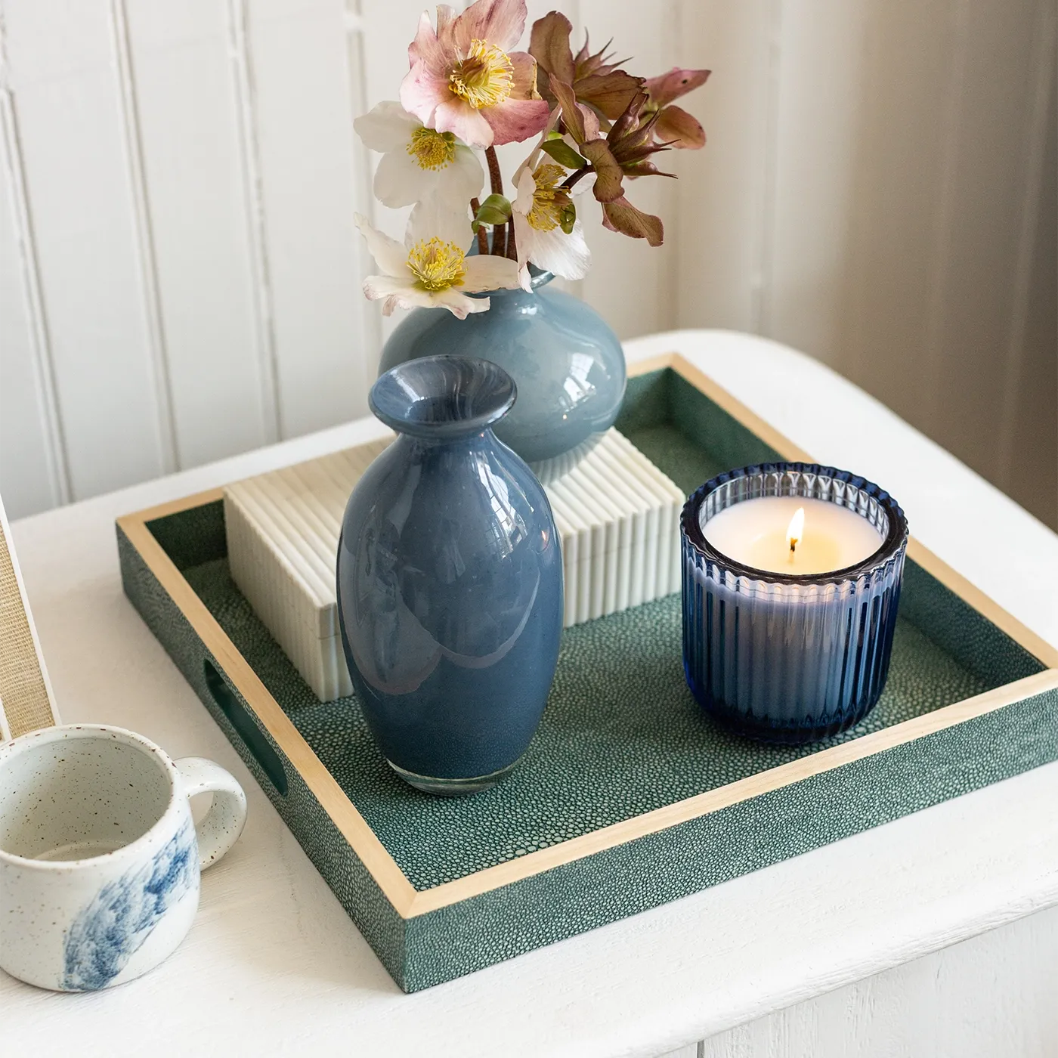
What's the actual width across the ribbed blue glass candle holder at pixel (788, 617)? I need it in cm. around 8 centimetres
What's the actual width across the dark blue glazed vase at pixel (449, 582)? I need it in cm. around 8 centimetres
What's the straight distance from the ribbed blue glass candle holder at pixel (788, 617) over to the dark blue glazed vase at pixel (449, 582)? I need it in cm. around 14 centimetres
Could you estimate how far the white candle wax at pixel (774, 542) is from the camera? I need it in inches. around 36 inches
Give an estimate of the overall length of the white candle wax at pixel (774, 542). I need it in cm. around 7 centimetres
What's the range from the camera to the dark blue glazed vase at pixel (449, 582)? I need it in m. around 0.81 metres
